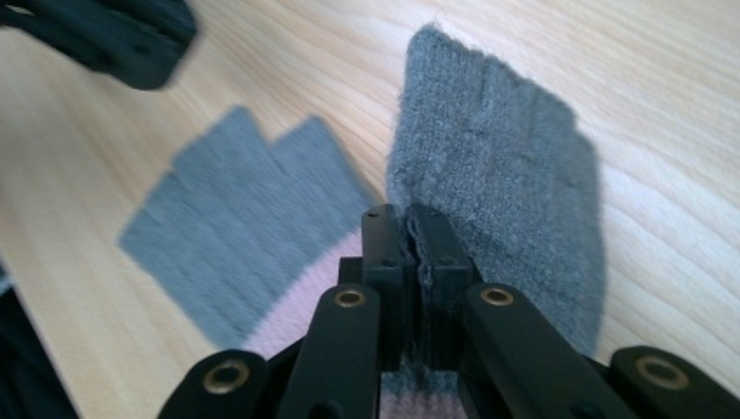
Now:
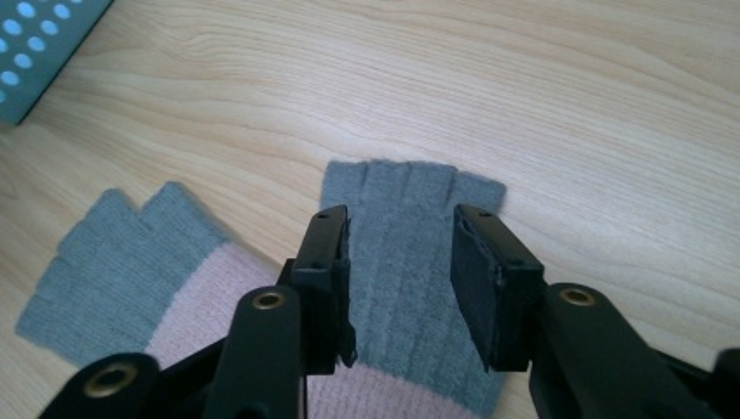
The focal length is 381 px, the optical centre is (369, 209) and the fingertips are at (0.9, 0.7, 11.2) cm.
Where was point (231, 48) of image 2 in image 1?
out of view
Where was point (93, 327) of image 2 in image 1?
[202, 270]
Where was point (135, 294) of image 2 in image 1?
[256, 248]
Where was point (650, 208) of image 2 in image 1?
out of view
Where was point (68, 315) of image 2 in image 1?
[176, 246]
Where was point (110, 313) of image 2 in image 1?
[223, 261]
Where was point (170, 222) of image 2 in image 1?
[309, 170]
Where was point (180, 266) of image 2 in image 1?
[317, 232]
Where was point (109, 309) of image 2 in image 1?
[222, 256]
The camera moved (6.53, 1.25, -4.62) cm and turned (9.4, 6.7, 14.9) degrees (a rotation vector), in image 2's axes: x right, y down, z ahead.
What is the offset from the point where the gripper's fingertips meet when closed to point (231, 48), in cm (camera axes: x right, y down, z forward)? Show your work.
In image 1: out of view, so can't triangulate
Estimated depth ≈ 25.7 cm
Right of the camera ≈ -9.4 cm
Down from the camera ≈ -11.0 cm
From the fingertips = (right, down, depth) - fingertips = (-9.4, -11.0, 25.7) - (0.9, 0.7, 11.2) = (-10.3, -11.7, 14.5) cm
Between the fingers? no
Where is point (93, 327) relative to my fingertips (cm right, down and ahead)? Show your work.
In image 1: (202, 270)
Lens distortion: small
Corrected for the turn = (202, 270) rotated by (-9.4, -6.7, -14.9) degrees = (169, 394)
Disparity in x = 169 - 93 = 76 px
Pixels from centre = 169 - 369 = -200 px
Depth = (focal length · move right - pixels from centre · move ahead) / disparity = (381 · 6.53 - (-200) · (-4.62)) / 76 = (2487.93 - 924) / 76 = 1563.93 / 76 = 20.6 cm
Right of the camera ≈ -15.1 cm
Down from the camera ≈ 6.5 cm
From the fingertips = (right, down, depth) - fingertips = (-15.1, 6.5, 20.6) - (0.9, 0.7, 11.2) = (-16.0, 5.8, 9.4) cm
Between the fingers? no
